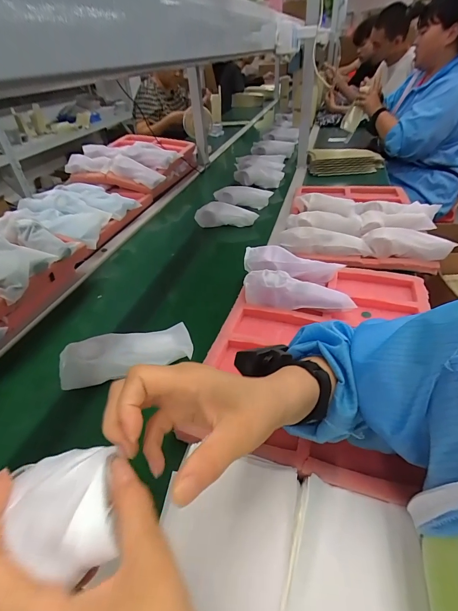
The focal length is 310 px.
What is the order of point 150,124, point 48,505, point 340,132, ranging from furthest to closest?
point 150,124, point 340,132, point 48,505

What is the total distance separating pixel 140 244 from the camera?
3.369ft

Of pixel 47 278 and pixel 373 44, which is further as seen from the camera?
pixel 373 44

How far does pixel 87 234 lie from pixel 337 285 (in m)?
0.651

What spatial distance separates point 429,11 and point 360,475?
164.2cm

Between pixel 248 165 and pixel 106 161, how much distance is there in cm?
49.9

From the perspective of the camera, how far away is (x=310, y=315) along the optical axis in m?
0.551

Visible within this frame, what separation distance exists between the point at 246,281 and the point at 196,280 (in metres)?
0.457

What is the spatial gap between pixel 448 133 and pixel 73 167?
1378 mm

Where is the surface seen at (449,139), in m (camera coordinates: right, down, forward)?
(0.833, -0.629, 1.190)

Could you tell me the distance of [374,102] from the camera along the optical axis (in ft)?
4.445

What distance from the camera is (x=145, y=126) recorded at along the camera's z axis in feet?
6.392

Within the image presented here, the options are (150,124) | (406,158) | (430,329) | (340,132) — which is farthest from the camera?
(150,124)

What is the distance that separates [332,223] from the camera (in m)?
0.754

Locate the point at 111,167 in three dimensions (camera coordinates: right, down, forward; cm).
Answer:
(-39.8, -46.8, 106.4)

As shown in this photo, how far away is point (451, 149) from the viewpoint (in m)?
1.227

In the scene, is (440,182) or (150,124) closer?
(440,182)

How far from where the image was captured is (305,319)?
1.795 ft

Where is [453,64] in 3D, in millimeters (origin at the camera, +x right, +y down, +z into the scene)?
(838, -896, 1171)

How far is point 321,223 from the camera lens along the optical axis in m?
0.757

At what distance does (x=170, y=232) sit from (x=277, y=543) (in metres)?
1.036

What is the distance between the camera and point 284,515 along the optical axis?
0.323 meters

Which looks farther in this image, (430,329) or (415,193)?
(415,193)
